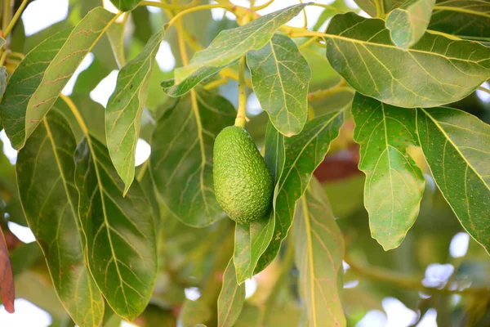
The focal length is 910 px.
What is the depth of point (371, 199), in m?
0.845
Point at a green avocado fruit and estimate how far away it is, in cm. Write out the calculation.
Pixel: (241, 176)
Endpoints: (229, 127), (251, 221)
Size in the image = √((251 - 229)² + (221 - 127)²) = 97 px
Actual size ≈ 8.9 cm
Distance from the camera = focal length · actual size / size in the image = 910 · 8.9 / 97 = 83.5 cm
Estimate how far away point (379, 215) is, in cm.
83.5
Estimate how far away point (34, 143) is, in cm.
100.4
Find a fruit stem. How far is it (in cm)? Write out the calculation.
Pixel: (242, 95)
Endpoints: (241, 127), (243, 55)
Size in the image = √((243 - 241)² + (127 - 55)²) = 72 px
Actual size ≈ 7.0 cm
Distance from the camera = focal length · actual size / size in the image = 910 · 7.0 / 72 = 88.5 cm
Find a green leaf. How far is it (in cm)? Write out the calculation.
Pixel: (116, 230)
Endpoints: (90, 139), (137, 314)
Size in the image = √((137 - 90)² + (314 - 139)²) = 181 px
Actual size ≈ 19.6 cm
Distance from the camera = focal length · actual size / size in the image = 910 · 19.6 / 181 = 98.5 cm
